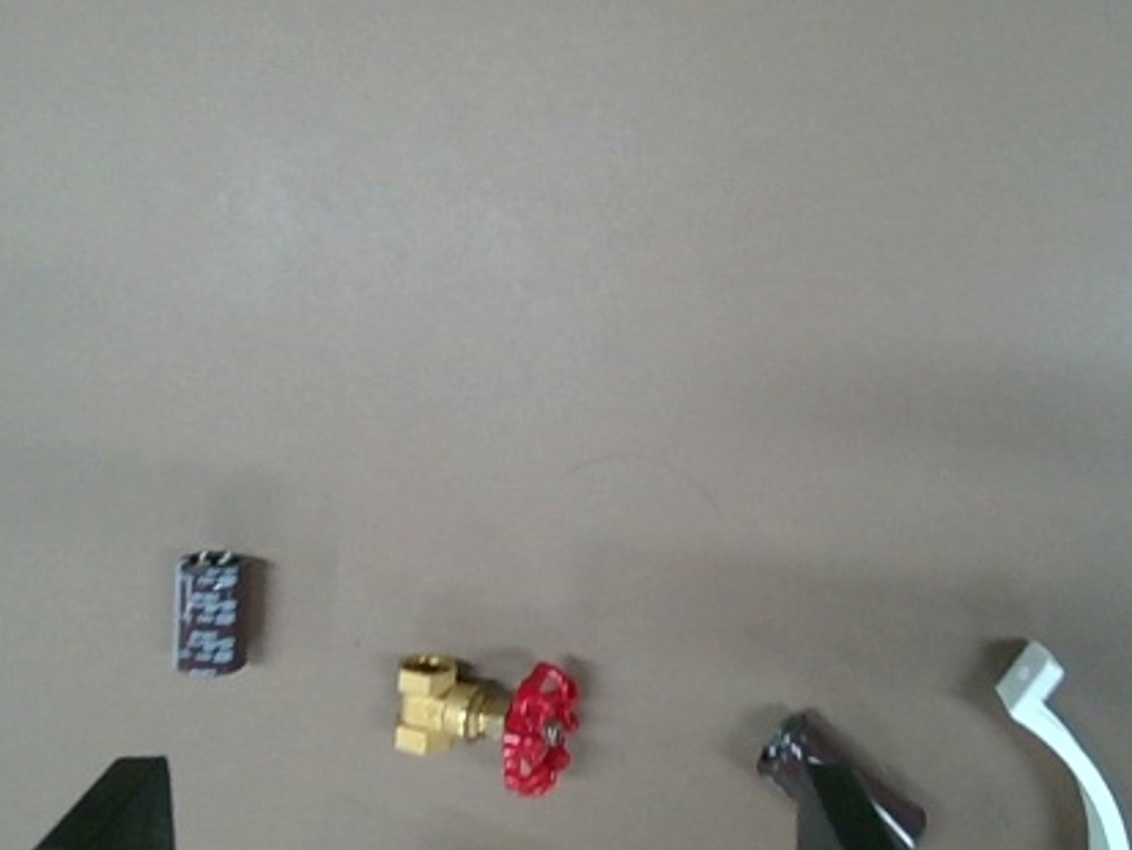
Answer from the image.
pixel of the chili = Not found.
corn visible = Nope.
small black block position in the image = (215, 615)
